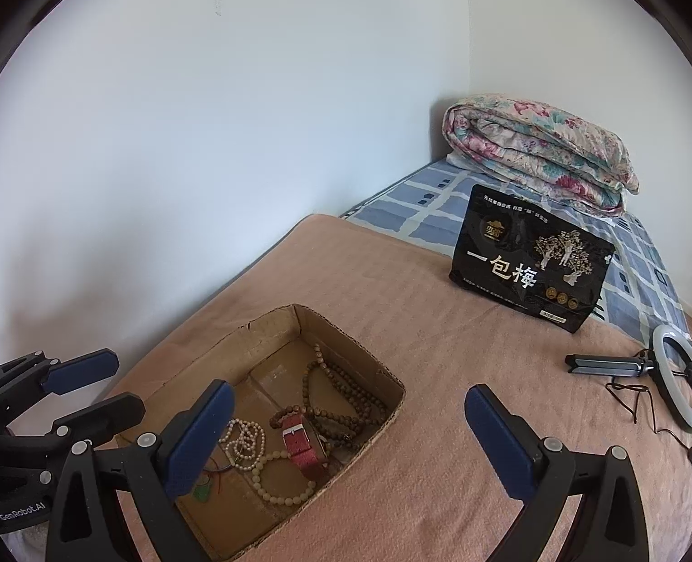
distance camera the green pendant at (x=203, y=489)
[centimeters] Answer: 19.2 cm
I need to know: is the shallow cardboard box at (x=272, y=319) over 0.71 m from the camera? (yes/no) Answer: no
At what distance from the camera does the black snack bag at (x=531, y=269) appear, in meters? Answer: 0.331 m
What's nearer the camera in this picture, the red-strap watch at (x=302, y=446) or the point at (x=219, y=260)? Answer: the red-strap watch at (x=302, y=446)
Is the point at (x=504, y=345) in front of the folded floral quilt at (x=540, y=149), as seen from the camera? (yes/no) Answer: yes
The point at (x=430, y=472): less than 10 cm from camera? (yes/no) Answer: no
